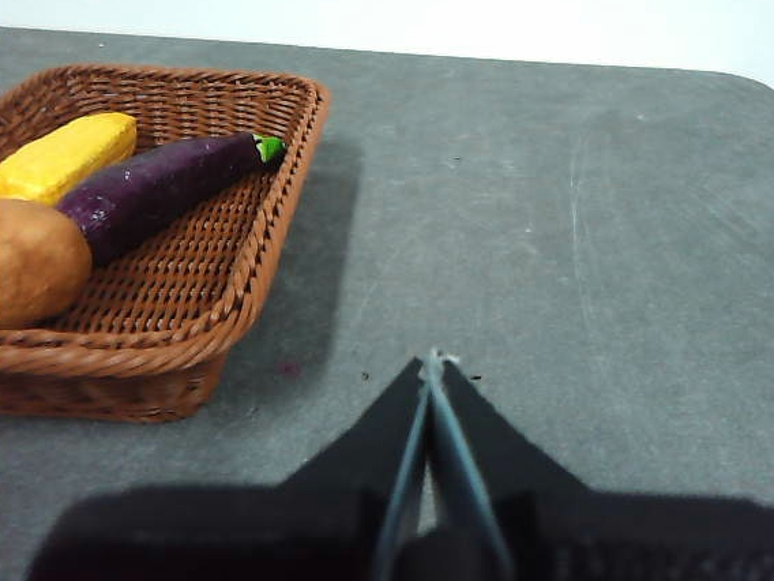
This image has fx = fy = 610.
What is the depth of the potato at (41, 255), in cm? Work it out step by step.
True size ≈ 5.0 cm
Endpoints: (41, 203), (41, 319)
Size in the image = 319 - 203 = 116 px
Depth = focal length × true size / size in the image = 610 × 5.0 / 116 = 26.3 cm
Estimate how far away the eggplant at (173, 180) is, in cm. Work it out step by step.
True size ≈ 3.9 cm
Endpoints: (155, 147), (189, 209)
Size in the image = √((189 - 155)² + (209 - 147)²) = 71 px
Depth = focal length × true size / size in the image = 610 × 3.9 / 71 = 33.5 cm
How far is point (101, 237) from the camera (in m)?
0.291
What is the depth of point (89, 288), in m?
0.305
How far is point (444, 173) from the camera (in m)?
0.465
